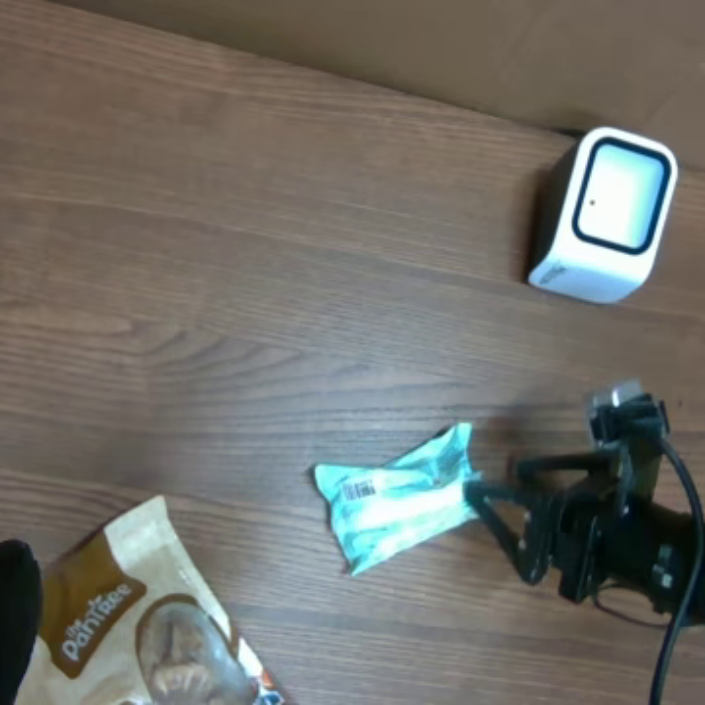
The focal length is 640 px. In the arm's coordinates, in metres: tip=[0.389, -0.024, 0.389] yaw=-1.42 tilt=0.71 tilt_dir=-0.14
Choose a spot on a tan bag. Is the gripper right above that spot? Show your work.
Tan bag: pixel (138, 643)
Where the gripper would land: (237, 515)
Offset right in the image: about -0.061 m
Offset up in the image: about -0.079 m
Image right, in the arm's axes = (cos(yaw), sin(yaw)) = (cos(-1.42), sin(-1.42)) = (0.150, -0.989)
Image up, in the arm's axes = (-sin(yaw), cos(yaw)) = (0.989, 0.150)
Move = offset right * image right + offset up * image up = -0.061 * (0.150, -0.989) + (-0.079) * (0.989, 0.150) = (-0.087, 0.048) m
Goal = tip + move = (0.389, -0.024) + (-0.087, 0.048) = (0.302, 0.024) m
Length of the move = sqrt((-0.087)^2 + 0.048^2) = 0.099 m
Lined up (within 0.02 m)? 0.099 >= 0.02, so no
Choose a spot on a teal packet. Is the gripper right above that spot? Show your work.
Teal packet: pixel (394, 502)
Where the gripper would land: (237, 515)
Offset right in the image: about 0.117 m
Offset up in the image: about 0.011 m
Image right, in the arm's axes = (cos(yaw), sin(yaw)) = (cos(-1.42), sin(-1.42)) = (0.150, -0.989)
Image up, in the arm's axes = (-sin(yaw), cos(yaw)) = (0.989, 0.150)
Move = offset right * image right + offset up * image up = 0.117 * (0.150, -0.989) + 0.011 * (0.989, 0.150) = (0.028, -0.114) m
Goal = tip + move = (0.389, -0.024) + (0.028, -0.114) = (0.417, -0.138) m
Length of the move = sqrt(0.028^2 + (-0.114)^2) = 0.117 m
Lined up (within 0.02 m)? 0.117 >= 0.02, so no
